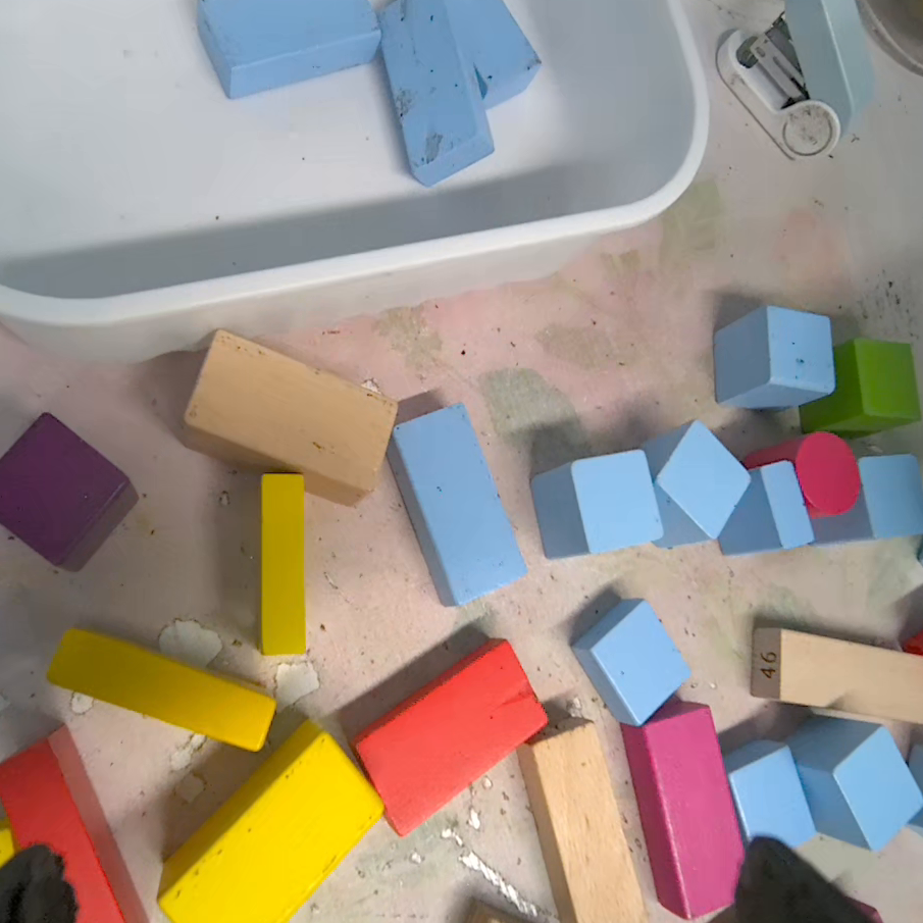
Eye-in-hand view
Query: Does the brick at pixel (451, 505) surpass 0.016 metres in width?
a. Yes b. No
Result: a
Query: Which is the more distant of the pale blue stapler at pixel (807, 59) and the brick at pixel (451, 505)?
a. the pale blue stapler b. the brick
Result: a
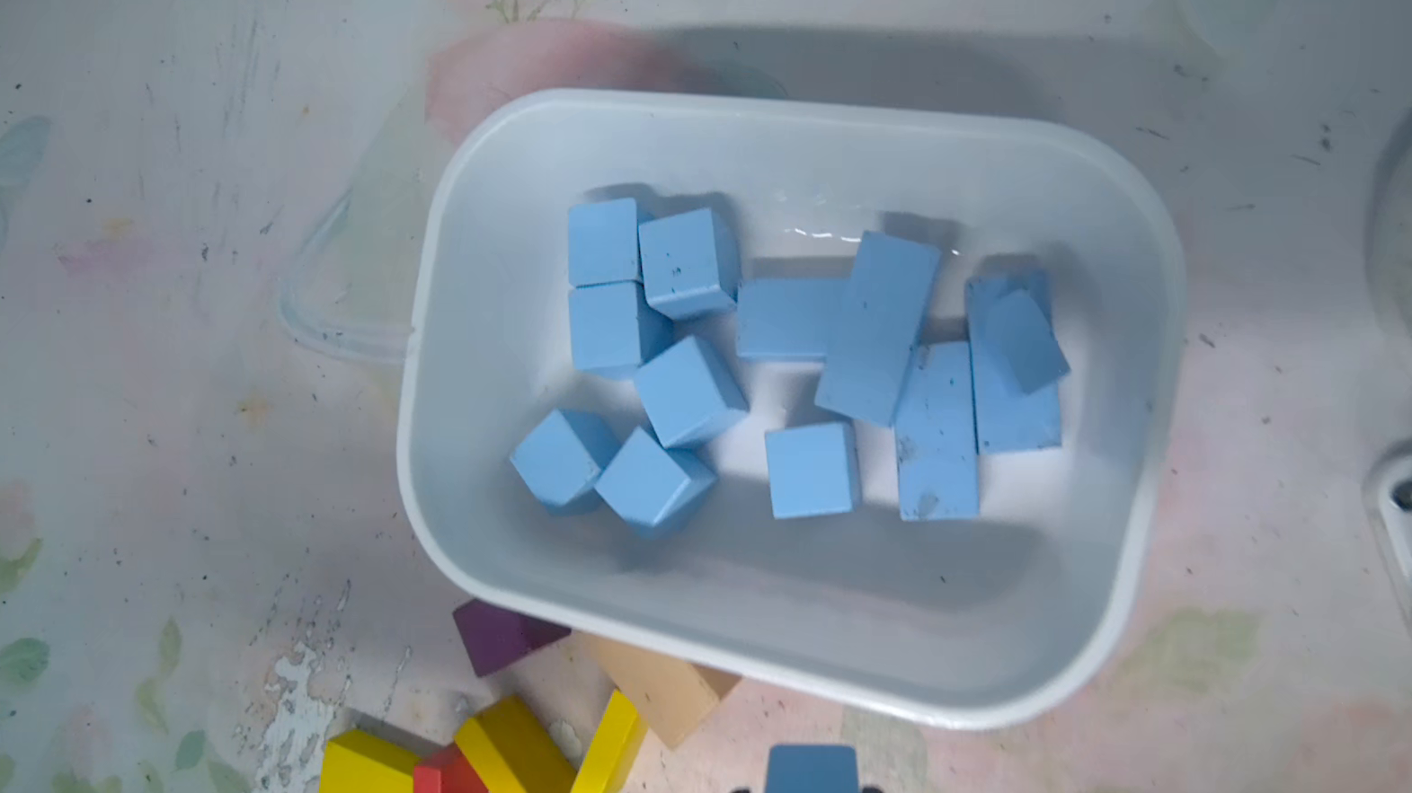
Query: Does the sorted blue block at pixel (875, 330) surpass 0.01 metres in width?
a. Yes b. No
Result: a
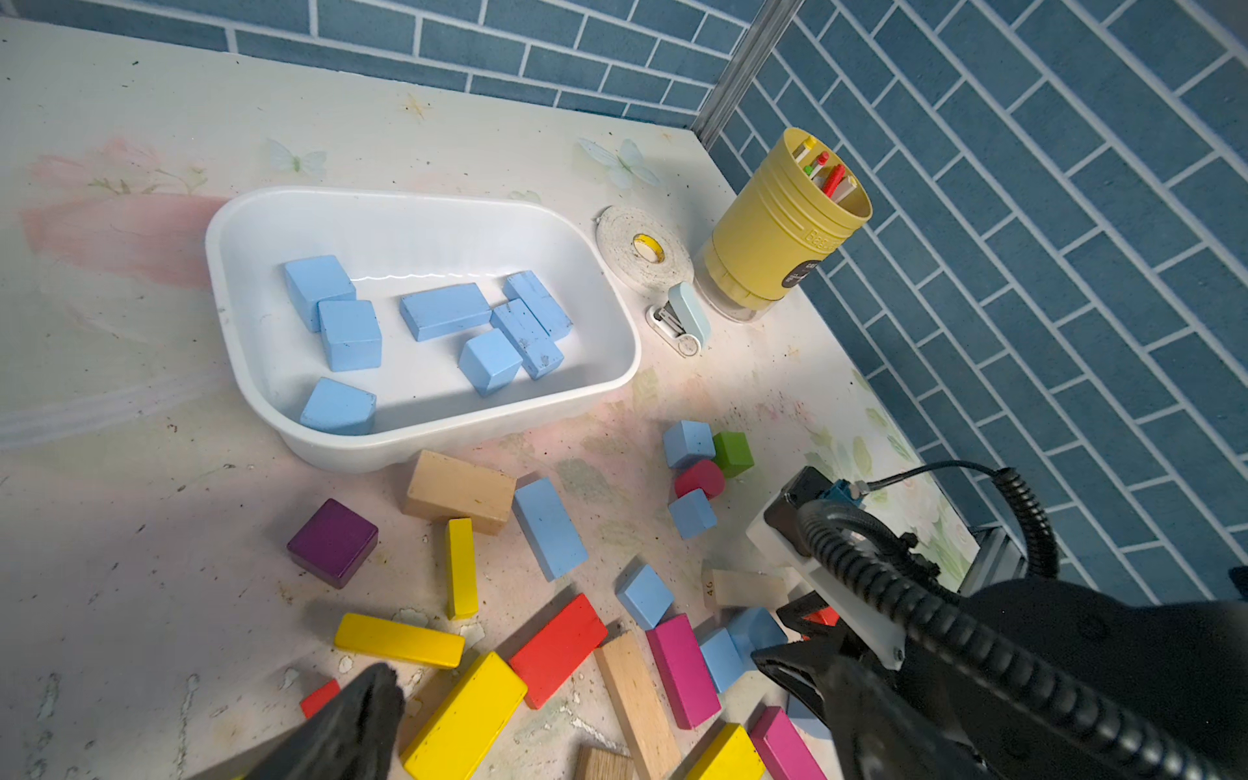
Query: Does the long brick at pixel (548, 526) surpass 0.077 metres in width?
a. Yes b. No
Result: b
